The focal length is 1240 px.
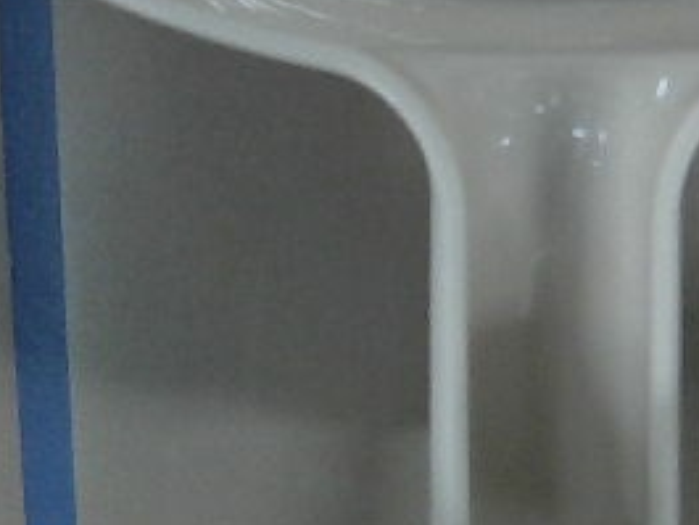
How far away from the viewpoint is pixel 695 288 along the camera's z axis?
0.714 ft

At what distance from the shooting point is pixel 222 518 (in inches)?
9.23

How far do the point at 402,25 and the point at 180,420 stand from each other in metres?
0.09

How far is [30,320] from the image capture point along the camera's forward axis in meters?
0.23

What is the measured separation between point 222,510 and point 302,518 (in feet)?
0.05

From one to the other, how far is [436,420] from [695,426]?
0.09 metres

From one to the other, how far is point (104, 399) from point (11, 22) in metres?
0.07

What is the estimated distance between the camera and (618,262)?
155mm

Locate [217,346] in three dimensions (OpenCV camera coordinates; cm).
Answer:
(-2.4, 1.6, 22.9)

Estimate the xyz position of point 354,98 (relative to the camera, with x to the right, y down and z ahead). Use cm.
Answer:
(0.1, -2.8, 21.9)

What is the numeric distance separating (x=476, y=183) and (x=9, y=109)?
0.10m

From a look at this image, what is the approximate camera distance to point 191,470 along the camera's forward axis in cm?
23.4

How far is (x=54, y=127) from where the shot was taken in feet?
0.74

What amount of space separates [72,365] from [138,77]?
0.05 meters

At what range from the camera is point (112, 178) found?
0.23 m

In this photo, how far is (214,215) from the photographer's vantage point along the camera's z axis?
0.23m

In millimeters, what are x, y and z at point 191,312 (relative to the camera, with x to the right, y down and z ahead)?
(-29, 9, 229)

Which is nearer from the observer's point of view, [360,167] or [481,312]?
[481,312]

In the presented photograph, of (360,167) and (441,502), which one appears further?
(360,167)

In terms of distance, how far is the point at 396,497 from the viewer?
0.23m
